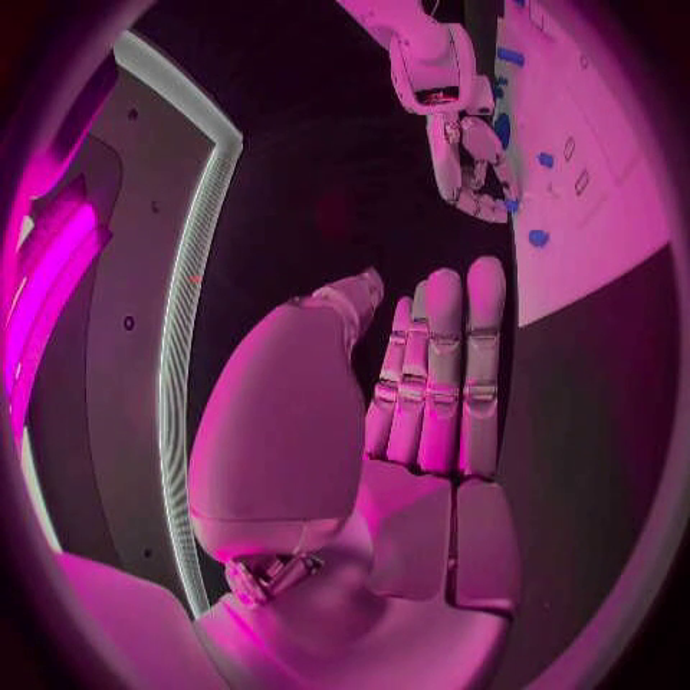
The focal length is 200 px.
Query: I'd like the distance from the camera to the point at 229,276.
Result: about 110.3 centimeters
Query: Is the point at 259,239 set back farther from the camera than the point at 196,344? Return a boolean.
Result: false
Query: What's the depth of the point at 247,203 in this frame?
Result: about 113.4 centimeters
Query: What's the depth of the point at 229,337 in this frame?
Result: about 103.4 centimeters
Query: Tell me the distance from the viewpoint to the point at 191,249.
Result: about 117.1 centimeters
